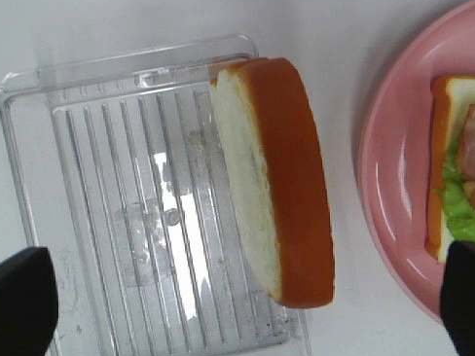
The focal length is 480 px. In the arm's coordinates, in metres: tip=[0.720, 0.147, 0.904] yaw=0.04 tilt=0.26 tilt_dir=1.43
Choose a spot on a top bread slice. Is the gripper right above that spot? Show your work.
Top bread slice: at (271, 183)
Going straight down, the gripper lands at: (231, 180)
Error right in the picture: about 0.010 m
Error up in the picture: about 0.018 m
Picture right, in the arm's axes = (cos(yaw), sin(yaw)) = (cos(0.04), sin(0.04)) = (0.999, 0.040)
Picture up, in the arm's axes = (-sin(yaw), cos(yaw)) = (-0.040, 0.999)
Move = error right * picture right + error up * picture up = 0.010 * (0.999, 0.040) + 0.018 * (-0.040, 0.999) = (0.009, 0.018) m
Target = tip + move = (0.720, 0.147) + (0.009, 0.018) = (0.729, 0.165) m
Length of the move = sqrt(0.009^2 + 0.018^2) = 0.02012 m
Lined up (within 0.02 m)? 0.02012 >= 0.02, so no
